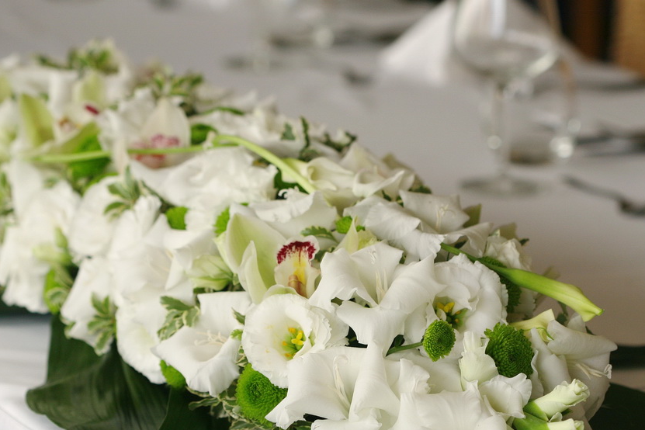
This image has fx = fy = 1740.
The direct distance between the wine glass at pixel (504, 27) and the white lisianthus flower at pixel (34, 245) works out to 426 millimetres.
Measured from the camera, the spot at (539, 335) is 806 millimetres away.
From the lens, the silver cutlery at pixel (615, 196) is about 1274 millimetres away.
